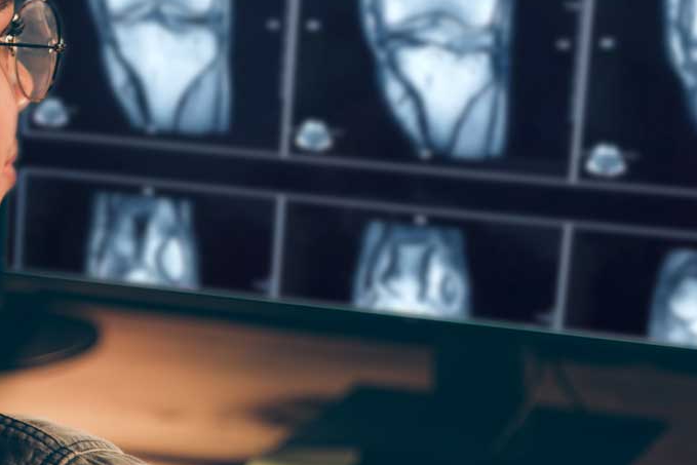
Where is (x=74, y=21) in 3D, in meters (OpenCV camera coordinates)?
(-0.26, -0.20, 1.41)

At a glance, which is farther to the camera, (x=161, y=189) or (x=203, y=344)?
(x=203, y=344)

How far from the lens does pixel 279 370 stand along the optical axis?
1652 mm

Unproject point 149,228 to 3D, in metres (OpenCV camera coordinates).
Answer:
(-0.19, 0.00, 1.42)

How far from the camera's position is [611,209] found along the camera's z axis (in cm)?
128

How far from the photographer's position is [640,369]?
1718mm

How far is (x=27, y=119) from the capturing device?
1440 mm

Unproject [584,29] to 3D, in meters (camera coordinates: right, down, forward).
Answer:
(0.20, -0.17, 1.27)

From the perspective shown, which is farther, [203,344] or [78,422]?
[203,344]

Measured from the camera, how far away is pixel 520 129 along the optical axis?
1.29 meters

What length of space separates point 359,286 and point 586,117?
256mm

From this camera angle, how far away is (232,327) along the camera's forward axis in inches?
71.2

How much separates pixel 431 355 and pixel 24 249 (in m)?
0.48

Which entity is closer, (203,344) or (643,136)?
(643,136)

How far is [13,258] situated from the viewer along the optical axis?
1.47 m

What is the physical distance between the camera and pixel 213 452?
138cm

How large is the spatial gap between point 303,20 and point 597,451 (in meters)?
0.48

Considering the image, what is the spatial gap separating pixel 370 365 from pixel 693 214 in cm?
52

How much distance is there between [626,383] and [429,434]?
1.22ft

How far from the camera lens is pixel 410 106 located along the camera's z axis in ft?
4.30

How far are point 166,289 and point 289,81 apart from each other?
228 mm
